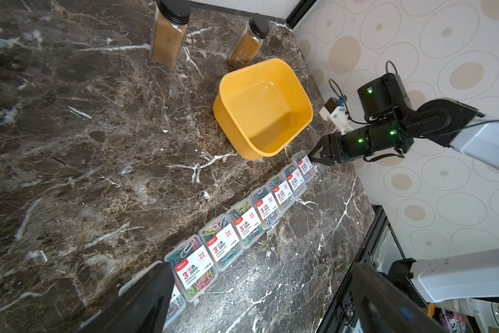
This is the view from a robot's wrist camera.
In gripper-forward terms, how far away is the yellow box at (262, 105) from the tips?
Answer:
409 millimeters
